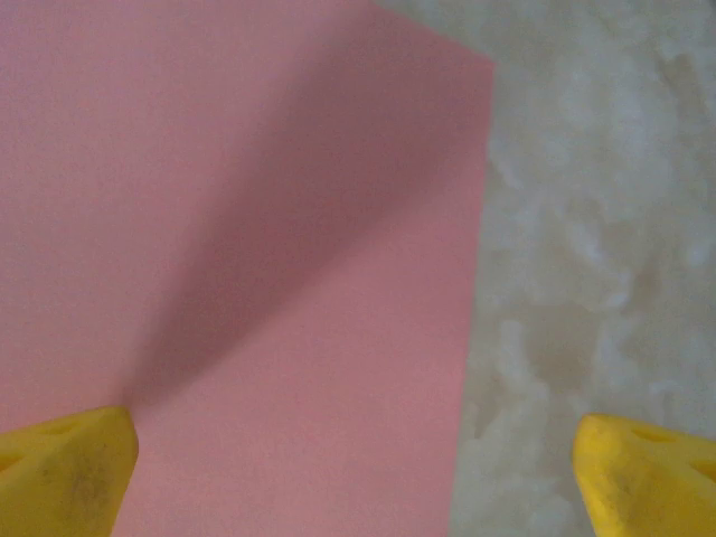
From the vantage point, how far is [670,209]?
196mm

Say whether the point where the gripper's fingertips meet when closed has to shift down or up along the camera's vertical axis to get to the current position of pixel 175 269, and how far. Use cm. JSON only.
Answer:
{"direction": "up", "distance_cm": 3.5}

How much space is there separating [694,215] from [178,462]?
23.6cm

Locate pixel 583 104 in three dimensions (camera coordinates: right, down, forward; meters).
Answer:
(0.092, -0.067, 0.173)

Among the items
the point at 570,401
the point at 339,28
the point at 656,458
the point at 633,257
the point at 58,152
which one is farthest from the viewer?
the point at 633,257

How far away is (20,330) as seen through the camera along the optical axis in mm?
92

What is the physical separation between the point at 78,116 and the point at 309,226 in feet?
0.195

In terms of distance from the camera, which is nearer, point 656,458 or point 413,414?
point 656,458

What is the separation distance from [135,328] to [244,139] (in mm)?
54

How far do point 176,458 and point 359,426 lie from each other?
4.9 cm

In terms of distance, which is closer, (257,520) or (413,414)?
(257,520)

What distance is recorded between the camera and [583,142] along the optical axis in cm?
17.2

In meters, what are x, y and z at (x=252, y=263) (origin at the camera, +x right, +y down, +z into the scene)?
(-0.025, -0.002, 0.114)

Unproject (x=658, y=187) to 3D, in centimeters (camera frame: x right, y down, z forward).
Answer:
(13.6, -3.8, 19.3)

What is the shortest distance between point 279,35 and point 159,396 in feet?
0.324

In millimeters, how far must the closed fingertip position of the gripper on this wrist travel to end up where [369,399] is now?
33

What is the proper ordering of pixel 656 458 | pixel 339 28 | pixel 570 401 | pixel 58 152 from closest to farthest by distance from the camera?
pixel 656 458
pixel 58 152
pixel 339 28
pixel 570 401

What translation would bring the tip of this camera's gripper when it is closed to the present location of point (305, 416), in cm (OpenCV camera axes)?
(-1.3, 0.5, 2.5)

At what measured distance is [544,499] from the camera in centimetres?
15.5

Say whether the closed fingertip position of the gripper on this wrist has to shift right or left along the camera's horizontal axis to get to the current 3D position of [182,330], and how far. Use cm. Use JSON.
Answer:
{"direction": "left", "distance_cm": 4.1}

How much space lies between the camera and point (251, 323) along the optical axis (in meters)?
0.113

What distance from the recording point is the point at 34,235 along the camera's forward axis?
0.307ft

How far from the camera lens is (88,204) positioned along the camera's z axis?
0.323ft

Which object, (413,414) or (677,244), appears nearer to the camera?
(413,414)

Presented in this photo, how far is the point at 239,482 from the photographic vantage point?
110 mm

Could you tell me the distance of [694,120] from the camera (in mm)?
207

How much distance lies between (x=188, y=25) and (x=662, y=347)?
0.706 ft
